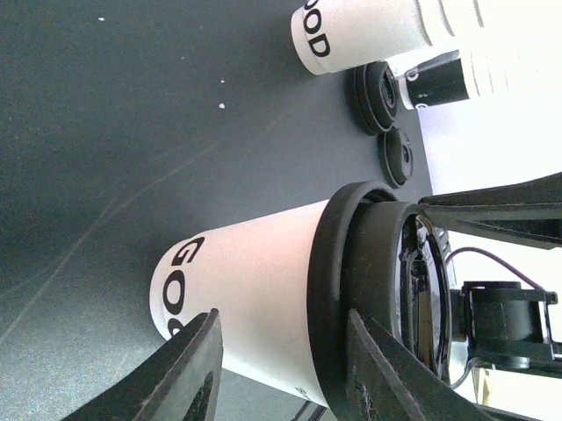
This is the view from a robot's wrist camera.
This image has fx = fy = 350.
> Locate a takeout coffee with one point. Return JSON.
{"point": [255, 298]}
